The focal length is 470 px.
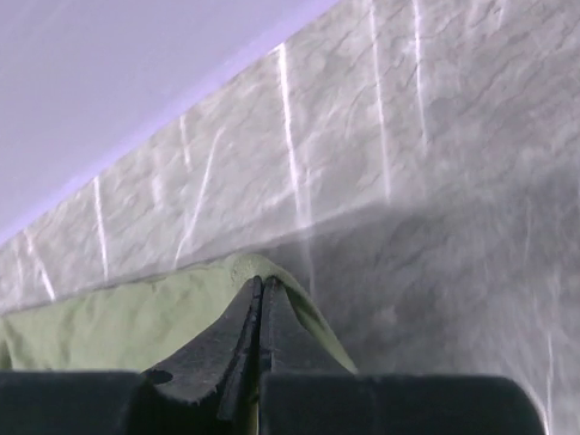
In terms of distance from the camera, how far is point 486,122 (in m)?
0.177

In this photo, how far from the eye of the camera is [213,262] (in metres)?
0.245

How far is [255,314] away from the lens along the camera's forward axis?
0.110m

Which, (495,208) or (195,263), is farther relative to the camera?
(195,263)

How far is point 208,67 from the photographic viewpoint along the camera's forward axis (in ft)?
0.726

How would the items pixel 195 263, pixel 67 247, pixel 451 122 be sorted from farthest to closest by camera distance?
pixel 67 247
pixel 195 263
pixel 451 122

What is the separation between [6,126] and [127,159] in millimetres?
70

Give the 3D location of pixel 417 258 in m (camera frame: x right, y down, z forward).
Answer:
(0.052, 0.017, 0.194)

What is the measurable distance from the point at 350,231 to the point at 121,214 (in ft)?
0.492

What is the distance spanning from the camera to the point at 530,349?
0.175 m

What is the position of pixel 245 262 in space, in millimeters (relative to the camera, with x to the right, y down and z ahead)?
(-22, 22, 228)

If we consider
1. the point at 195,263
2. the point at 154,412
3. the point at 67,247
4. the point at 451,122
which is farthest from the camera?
the point at 67,247

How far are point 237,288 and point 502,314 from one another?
11.9 cm

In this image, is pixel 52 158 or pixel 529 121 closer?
pixel 529 121

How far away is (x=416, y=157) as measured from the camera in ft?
0.626

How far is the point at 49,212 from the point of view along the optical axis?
322 mm

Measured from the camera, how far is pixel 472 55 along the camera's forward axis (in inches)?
6.97

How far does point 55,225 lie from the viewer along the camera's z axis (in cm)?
31.9

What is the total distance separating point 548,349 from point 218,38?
0.588 ft

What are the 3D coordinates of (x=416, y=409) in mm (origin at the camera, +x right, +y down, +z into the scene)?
(9, 13, 32)

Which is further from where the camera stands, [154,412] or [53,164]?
[53,164]

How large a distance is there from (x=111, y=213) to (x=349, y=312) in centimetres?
16.3

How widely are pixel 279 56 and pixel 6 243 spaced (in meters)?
0.270
